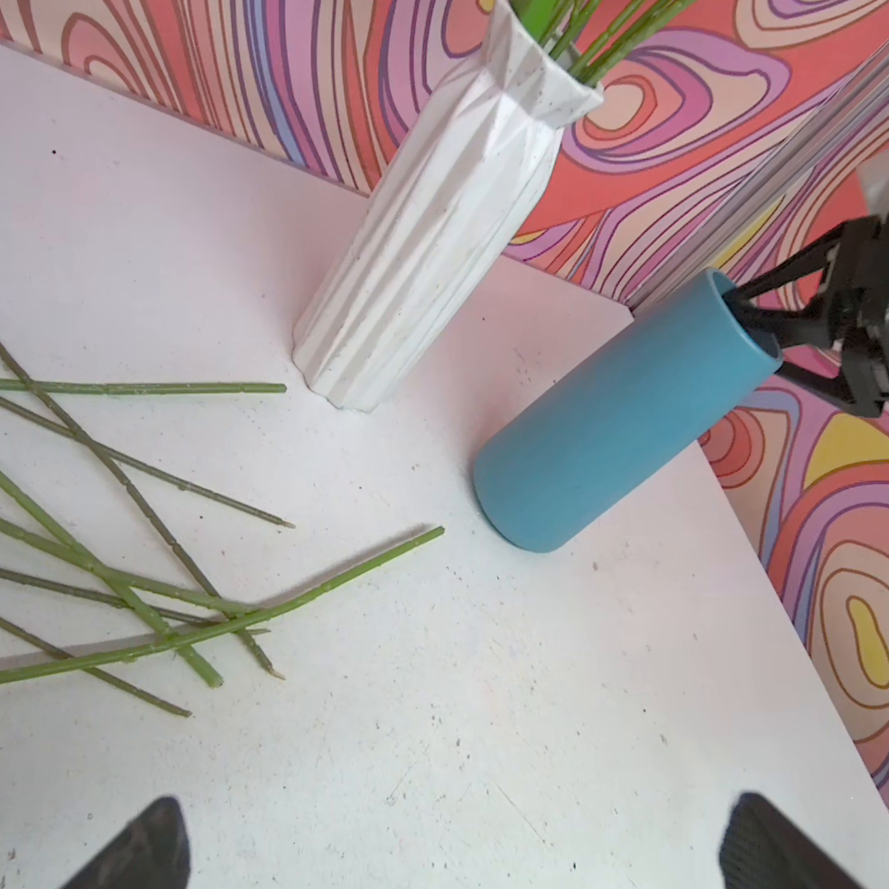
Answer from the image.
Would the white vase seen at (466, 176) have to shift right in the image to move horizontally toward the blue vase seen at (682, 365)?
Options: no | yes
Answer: yes
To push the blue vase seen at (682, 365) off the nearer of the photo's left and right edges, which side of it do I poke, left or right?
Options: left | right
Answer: left
